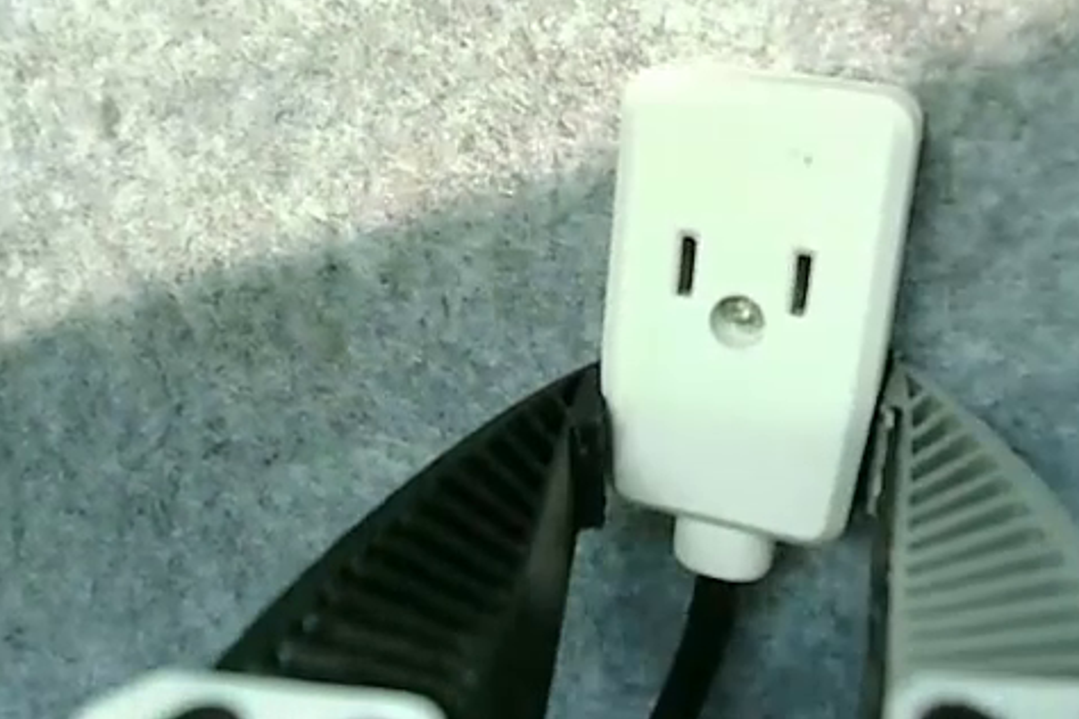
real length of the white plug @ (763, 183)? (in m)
It's 0.060 m long.
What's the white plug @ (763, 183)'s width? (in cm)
Around 3.3 cm across.
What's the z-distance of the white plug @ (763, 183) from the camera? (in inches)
Depth: 4.5 in.
